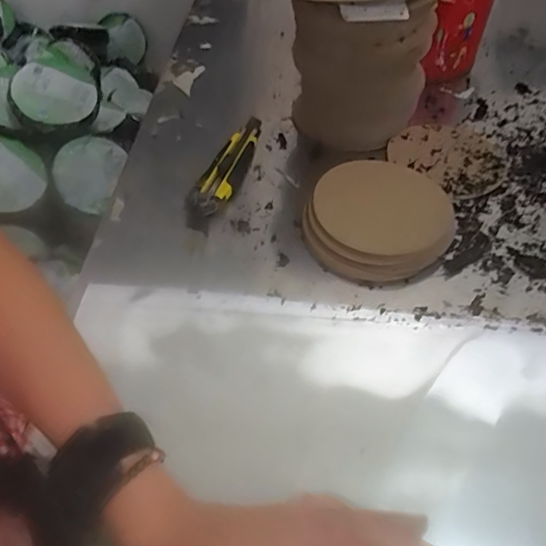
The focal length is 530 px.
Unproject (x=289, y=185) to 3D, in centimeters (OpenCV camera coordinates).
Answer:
(1.8, -10.0, 59.9)

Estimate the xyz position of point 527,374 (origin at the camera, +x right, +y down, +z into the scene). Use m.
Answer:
(0.220, 0.088, 0.458)

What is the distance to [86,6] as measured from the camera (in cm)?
150.4

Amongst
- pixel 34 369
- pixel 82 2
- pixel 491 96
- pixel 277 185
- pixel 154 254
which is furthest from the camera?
pixel 82 2

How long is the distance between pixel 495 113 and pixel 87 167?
2.360 ft

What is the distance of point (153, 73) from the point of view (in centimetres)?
155.1

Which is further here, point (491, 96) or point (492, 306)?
point (491, 96)

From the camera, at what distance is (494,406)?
0.472 metres

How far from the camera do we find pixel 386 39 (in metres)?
0.526

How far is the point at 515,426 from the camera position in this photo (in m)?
0.468

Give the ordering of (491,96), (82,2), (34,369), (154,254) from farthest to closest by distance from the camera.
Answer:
1. (82,2)
2. (491,96)
3. (154,254)
4. (34,369)

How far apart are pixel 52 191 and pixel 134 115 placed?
11.83 inches

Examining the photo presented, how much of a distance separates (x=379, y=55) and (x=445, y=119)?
190mm

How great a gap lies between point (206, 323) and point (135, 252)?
0.377 feet

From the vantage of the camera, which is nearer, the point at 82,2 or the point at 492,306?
the point at 492,306

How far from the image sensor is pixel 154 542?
276mm

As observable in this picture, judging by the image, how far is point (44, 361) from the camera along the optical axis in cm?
31.2

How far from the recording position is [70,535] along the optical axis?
30.3 centimetres

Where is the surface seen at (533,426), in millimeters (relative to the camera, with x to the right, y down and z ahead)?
(227, 134, 459)

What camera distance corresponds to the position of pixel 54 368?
12.30 inches

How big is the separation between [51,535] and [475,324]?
36.7 cm

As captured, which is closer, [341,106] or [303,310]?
[303,310]

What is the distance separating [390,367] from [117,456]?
26.2 cm
